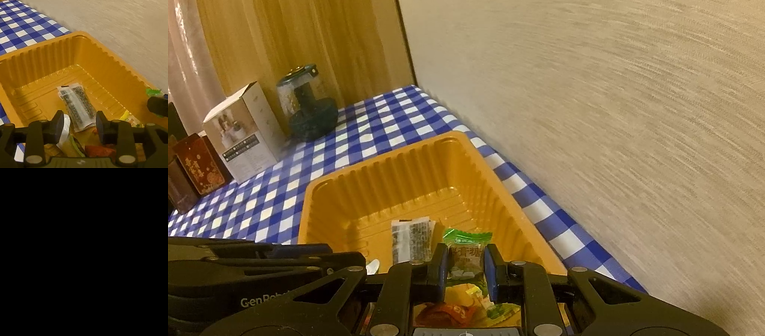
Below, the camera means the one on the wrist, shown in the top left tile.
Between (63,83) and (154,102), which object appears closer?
(154,102)

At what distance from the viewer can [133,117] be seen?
262 mm

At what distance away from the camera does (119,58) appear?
0.282 m

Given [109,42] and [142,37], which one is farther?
[109,42]

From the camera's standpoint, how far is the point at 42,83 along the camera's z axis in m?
0.293

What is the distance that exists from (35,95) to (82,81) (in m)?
0.097

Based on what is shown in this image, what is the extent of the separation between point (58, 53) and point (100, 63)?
3.29 inches

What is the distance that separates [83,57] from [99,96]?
91 millimetres

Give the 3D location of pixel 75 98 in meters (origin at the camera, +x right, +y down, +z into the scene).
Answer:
(-0.014, 0.023, 0.254)

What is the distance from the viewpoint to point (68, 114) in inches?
10.30

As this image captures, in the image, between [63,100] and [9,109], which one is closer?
[9,109]

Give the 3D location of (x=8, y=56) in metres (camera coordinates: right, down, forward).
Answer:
(-0.122, -0.044, 0.236)

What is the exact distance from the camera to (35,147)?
0.071 m

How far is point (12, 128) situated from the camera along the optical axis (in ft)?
0.289

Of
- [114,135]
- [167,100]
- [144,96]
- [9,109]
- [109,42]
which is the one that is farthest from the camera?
[109,42]

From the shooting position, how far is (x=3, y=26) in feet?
1.317

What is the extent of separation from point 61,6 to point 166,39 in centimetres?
30.4

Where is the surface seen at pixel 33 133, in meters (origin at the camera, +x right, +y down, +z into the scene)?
(-0.029, 0.028, 0.085)

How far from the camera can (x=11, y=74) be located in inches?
9.96

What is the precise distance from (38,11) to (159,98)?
1.637ft

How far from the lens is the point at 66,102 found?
0.822 feet

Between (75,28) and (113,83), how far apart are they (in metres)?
0.215

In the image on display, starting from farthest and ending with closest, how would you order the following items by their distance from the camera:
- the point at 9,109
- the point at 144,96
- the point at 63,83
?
1. the point at 63,83
2. the point at 144,96
3. the point at 9,109
